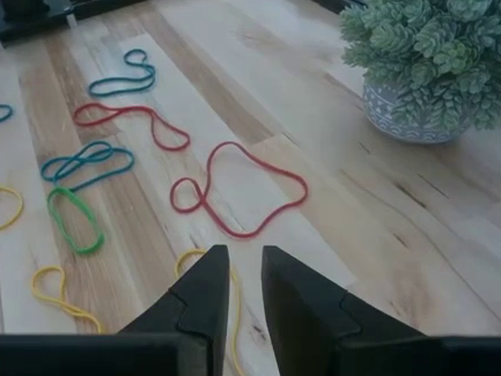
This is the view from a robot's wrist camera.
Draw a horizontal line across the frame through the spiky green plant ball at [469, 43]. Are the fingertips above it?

no

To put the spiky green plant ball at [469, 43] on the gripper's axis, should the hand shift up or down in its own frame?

up

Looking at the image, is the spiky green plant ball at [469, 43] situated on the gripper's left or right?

right

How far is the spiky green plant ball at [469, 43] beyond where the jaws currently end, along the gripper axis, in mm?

about 147mm

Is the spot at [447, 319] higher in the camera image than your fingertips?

no

